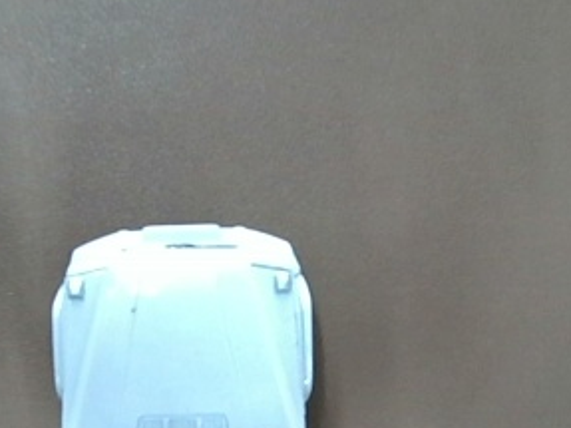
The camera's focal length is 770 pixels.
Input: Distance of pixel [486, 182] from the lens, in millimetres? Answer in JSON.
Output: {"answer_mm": 177}
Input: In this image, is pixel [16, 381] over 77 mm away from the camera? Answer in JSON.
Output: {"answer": true}
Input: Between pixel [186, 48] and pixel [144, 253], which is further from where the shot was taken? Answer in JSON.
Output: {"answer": "pixel [186, 48]"}
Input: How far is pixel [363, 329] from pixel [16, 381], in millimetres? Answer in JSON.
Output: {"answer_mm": 79}
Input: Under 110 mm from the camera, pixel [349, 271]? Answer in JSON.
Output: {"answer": false}
